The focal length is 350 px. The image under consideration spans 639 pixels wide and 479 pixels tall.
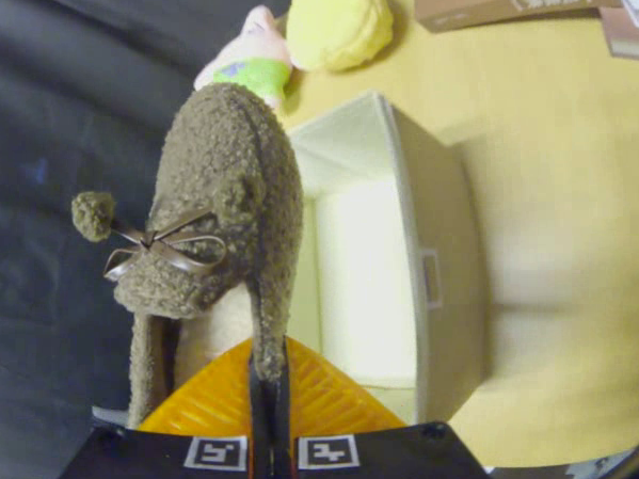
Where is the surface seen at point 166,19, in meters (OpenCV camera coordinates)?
(-0.402, -0.689, 0.711)

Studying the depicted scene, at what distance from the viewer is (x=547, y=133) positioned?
284mm

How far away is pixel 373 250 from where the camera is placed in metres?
0.40

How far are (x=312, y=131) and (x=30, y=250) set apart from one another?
90.2 centimetres

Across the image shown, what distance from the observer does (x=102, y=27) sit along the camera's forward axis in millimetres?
677

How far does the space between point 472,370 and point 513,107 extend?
0.30 m

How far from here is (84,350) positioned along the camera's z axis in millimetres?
816

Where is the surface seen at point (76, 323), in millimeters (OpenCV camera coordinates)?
(-685, 303, 809)

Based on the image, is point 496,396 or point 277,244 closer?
point 277,244

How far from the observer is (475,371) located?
0.27 m

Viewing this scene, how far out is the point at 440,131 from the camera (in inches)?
14.56

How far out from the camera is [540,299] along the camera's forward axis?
0.28 m

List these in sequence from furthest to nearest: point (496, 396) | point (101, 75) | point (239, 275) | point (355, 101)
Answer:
point (101, 75)
point (496, 396)
point (355, 101)
point (239, 275)

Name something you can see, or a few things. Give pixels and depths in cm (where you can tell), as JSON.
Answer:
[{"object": "yellow table", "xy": [563, 161], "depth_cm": 27.2}, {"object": "yellow plush ball", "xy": [337, 20], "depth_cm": 36.6}, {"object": "white storage box", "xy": [435, 236], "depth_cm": 22.3}, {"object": "brown fuzzy shoe", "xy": [222, 193]}]

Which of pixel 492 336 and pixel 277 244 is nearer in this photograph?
pixel 277 244

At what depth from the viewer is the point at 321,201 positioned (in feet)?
1.50

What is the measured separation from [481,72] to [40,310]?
1.14 meters

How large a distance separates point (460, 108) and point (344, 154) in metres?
0.17
